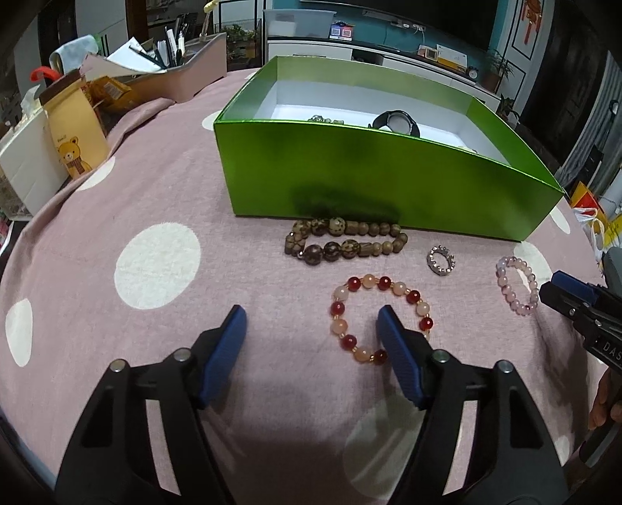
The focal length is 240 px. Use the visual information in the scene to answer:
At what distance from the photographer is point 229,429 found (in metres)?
0.087

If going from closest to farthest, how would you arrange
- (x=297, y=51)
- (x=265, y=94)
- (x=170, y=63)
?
(x=265, y=94) → (x=170, y=63) → (x=297, y=51)

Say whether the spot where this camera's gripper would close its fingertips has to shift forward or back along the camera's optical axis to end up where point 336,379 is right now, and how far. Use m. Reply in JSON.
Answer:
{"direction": "back", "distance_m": 0.022}

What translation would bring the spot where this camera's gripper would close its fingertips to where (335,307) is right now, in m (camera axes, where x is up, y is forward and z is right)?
(0.001, -0.004, 0.014)

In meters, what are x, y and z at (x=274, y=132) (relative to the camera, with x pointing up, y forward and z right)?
(0.057, 0.110, -0.018)

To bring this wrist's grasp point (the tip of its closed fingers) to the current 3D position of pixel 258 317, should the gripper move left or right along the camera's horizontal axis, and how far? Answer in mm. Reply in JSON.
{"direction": "left", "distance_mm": 28}

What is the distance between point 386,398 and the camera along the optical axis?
0.102 meters

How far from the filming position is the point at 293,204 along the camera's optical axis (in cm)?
15.4

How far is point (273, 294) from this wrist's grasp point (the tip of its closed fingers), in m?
0.023

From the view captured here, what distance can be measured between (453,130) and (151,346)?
42.1 centimetres

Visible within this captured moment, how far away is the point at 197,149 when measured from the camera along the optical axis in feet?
0.702

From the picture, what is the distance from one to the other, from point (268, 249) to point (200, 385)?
10.0cm

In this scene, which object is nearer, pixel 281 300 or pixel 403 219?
pixel 281 300

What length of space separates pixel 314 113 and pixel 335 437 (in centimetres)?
31.4

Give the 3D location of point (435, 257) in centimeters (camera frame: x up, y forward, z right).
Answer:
(-0.8, 15.6, 9.0)

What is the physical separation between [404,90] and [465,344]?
295 millimetres

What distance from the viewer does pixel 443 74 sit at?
1.300 meters

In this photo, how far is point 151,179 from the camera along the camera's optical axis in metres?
0.186

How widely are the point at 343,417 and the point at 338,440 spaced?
1.3 centimetres

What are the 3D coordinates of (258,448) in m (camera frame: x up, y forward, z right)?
(-0.099, 0.083, -0.026)

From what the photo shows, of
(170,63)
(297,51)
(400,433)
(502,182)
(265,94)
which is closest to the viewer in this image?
(400,433)

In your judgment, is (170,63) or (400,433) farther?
(170,63)

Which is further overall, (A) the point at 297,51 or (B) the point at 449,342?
(A) the point at 297,51

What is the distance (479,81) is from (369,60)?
3.680 ft

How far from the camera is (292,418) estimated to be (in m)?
0.095

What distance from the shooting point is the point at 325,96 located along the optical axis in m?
0.264

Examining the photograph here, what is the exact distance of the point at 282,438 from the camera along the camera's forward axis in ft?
0.289
